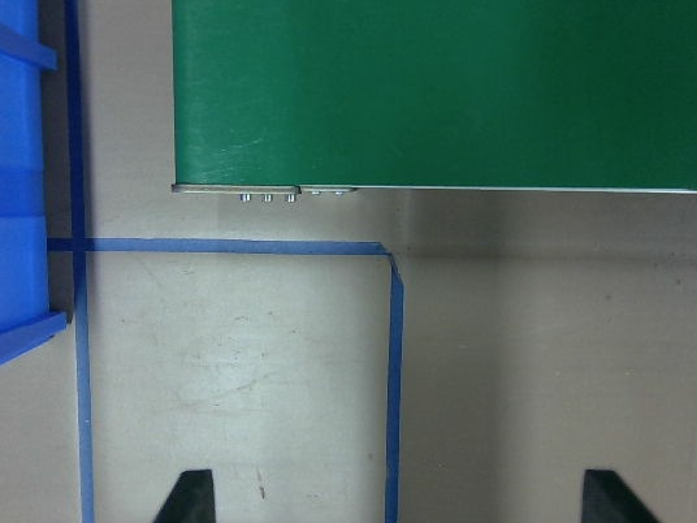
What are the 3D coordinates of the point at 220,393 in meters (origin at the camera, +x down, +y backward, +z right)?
(0.102, -0.466, -0.099)

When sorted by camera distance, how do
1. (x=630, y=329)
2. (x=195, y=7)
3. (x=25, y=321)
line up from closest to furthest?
(x=195, y=7) < (x=25, y=321) < (x=630, y=329)

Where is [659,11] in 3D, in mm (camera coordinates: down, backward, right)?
(-153, -365, 190)

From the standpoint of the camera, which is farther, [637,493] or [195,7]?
[637,493]

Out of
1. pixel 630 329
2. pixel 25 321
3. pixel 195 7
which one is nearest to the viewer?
pixel 195 7

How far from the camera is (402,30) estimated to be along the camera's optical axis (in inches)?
14.48

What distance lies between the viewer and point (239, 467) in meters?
0.47

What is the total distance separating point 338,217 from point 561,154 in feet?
0.53

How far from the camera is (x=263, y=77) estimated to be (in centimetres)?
37.1

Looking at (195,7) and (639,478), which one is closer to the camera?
(195,7)

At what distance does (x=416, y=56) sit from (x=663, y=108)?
15.7 centimetres

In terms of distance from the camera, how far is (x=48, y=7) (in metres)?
0.43

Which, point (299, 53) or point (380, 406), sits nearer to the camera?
point (299, 53)

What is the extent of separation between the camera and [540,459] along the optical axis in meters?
0.47

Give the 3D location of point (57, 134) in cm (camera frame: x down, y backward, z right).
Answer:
(-9.3, -44.5, -21.3)

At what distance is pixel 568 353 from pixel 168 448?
31.8 cm

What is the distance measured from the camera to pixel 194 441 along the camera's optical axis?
1.543ft

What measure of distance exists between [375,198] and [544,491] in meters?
0.27

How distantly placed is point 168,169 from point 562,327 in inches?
12.53

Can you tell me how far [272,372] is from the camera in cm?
46.4

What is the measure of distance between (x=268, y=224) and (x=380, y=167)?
114 mm

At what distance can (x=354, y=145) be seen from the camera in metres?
0.38

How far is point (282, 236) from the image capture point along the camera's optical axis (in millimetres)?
452
